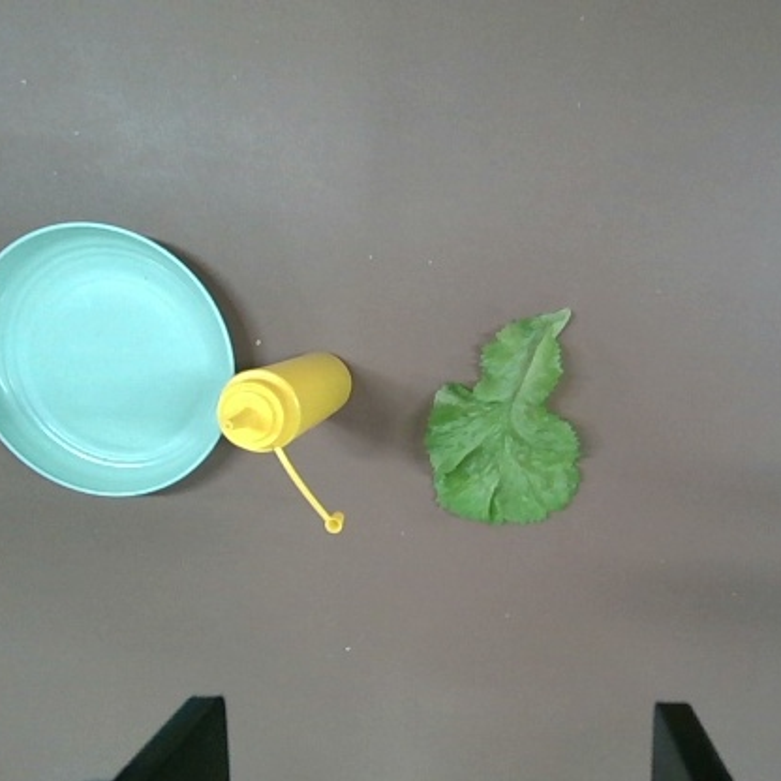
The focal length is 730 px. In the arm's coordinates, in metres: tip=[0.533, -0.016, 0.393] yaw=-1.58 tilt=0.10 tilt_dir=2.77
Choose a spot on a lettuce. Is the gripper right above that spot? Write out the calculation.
Lettuce: pixel (505, 432)
Spot straight below the gripper: (493, 426)
Error right in the image ≈ 0.010 m
Error up in the image ≈ -0.005 m
Image right, in the arm's axes = (cos(yaw), sin(yaw)) = (cos(-1.58), sin(-1.58)) = (-0.009, -1.000)
Image up, in the arm's axes = (-sin(yaw), cos(yaw)) = (1.000, -0.009)
Move = error right × image right + error up × image up = 0.010 × (-0.009, -1.000) + (-0.005) × (1.000, -0.009) = (-0.005, -0.010) m
New position = tip + move = (0.533, -0.016) + (-0.005, -0.010) = (0.528, -0.026) m
Distance to move = √((-0.005)² + (-0.010)²) = 0.011 m
Lined up (within 0.02 m)? 0.011 < 0.02, so yes
